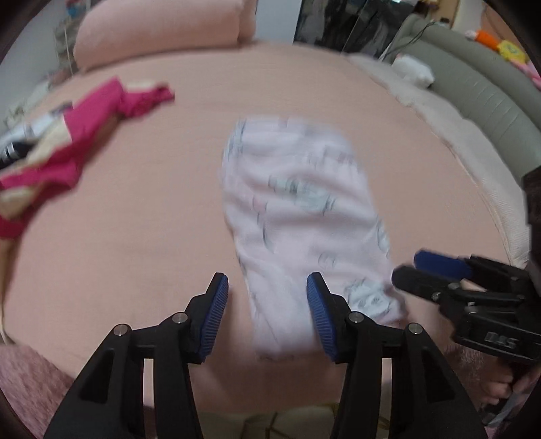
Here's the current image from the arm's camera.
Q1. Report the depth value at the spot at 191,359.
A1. Approx. 61 mm

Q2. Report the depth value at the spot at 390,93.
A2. Approx. 591 mm

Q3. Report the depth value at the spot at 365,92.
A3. Approx. 500 mm

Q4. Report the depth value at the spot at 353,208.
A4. Approx. 153 mm

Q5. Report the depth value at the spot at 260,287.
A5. Approx. 135 mm

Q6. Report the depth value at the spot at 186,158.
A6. Approx. 229 mm

